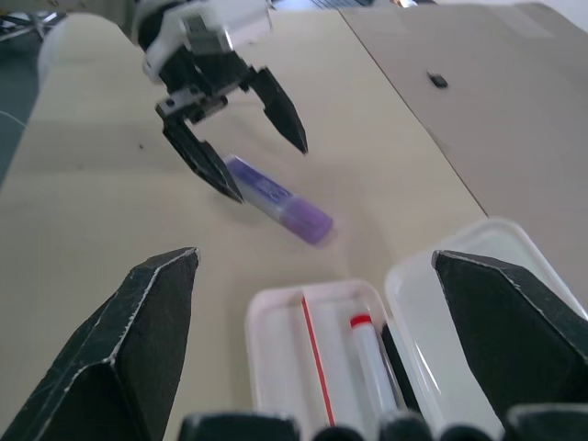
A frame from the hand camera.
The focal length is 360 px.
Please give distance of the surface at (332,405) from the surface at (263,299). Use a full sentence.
As the crow flies, the surface at (332,405) to the surface at (263,299) is 76 millimeters.
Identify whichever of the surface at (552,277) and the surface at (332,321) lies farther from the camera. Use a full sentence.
Of the surface at (552,277) and the surface at (332,321), the camera is farther from the surface at (332,321).
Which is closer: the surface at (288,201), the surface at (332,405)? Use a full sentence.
Looking at the surface at (288,201) and the surface at (332,405), what sits nearer the lens is the surface at (332,405).
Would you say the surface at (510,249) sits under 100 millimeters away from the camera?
No
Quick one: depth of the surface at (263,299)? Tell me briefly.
The depth at the surface at (263,299) is 240 millimeters.
